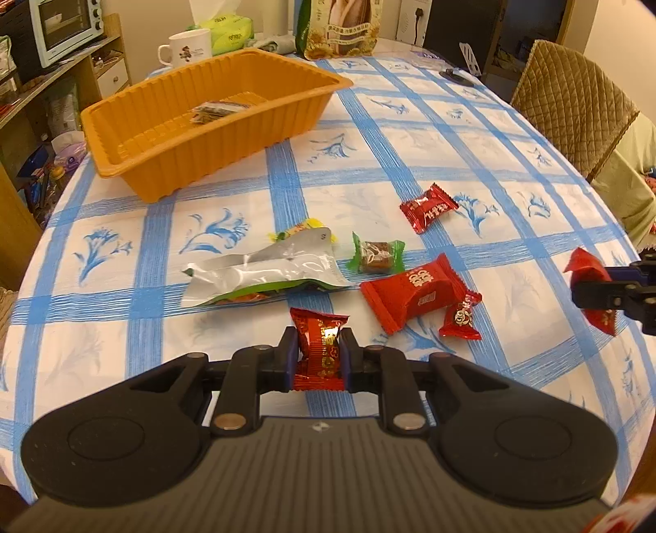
How far from the camera would you say the lone red packet @ [429, 208] is (meters)? Round it.
about 0.25 m

In terms of distance from the camera, by what margin does the small dark packet @ [217, 111] exceed point [372, 279] (meters)? Round it.
about 0.10 m

Tell me the distance from the viewpoint to the big red wrapped sweet @ [410, 293]. (in meters) Round it.
about 0.19 m

what's the real distance the big red wrapped sweet @ [410, 293] to the flat silver pouch @ [263, 274]
(in meters) Round it.
about 0.09 m

Out of point [380, 68] and the orange basket @ [173, 163], which is closer in?
the orange basket @ [173, 163]

is the flat silver pouch @ [263, 274] nearer to camera compared to the small red candy packet @ [320, 348]
no

